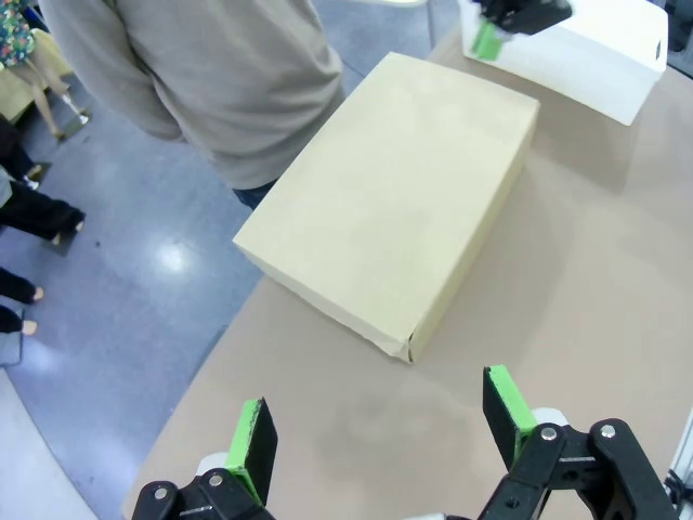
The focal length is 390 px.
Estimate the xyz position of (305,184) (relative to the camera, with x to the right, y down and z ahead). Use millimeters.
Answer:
(-54, -108, 421)

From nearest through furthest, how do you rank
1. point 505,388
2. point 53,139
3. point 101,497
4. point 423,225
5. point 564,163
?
point 505,388
point 423,225
point 564,163
point 101,497
point 53,139

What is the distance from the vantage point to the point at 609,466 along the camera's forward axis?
73mm

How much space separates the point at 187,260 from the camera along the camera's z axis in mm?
1611

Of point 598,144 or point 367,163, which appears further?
point 598,144

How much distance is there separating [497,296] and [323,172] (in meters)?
0.254

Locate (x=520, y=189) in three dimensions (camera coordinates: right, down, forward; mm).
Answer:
(233, -130, 505)

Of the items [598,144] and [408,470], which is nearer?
[408,470]

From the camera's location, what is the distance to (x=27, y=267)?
1834 mm

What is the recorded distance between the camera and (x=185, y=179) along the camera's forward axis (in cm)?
179.8

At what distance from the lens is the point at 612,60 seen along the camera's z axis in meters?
0.424

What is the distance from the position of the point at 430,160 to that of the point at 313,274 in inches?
6.97

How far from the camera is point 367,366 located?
1.488 feet

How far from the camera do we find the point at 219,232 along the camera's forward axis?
1.636 metres

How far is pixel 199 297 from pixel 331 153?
4.191ft

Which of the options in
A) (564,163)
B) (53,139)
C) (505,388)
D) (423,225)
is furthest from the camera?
(53,139)

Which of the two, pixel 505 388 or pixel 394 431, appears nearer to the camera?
pixel 505 388

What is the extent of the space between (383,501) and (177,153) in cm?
202.3

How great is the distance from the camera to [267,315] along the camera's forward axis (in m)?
0.499

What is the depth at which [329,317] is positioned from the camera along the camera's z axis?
0.482 m

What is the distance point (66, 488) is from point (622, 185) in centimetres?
217.8

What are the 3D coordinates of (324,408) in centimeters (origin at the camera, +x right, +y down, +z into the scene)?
(-3.5, 14.9, 44.3)

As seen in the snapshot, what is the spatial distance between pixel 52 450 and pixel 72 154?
1.957 meters
